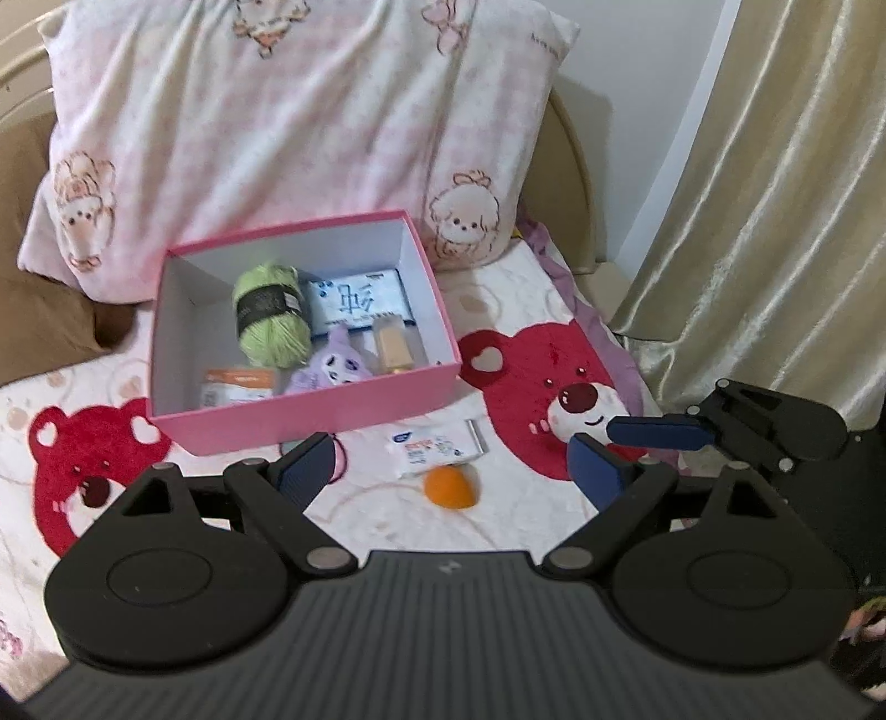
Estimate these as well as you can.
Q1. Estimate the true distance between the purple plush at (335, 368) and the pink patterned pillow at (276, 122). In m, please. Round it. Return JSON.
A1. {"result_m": 0.26}

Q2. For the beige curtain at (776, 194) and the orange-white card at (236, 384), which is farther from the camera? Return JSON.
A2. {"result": "beige curtain"}

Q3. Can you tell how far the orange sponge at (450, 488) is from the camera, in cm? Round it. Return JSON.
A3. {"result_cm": 36}

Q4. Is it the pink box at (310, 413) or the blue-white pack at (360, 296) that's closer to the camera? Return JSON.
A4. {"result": "pink box"}

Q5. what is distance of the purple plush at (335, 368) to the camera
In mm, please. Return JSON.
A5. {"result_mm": 403}

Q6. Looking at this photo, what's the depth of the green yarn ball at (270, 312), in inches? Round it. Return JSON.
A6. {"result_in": 15}

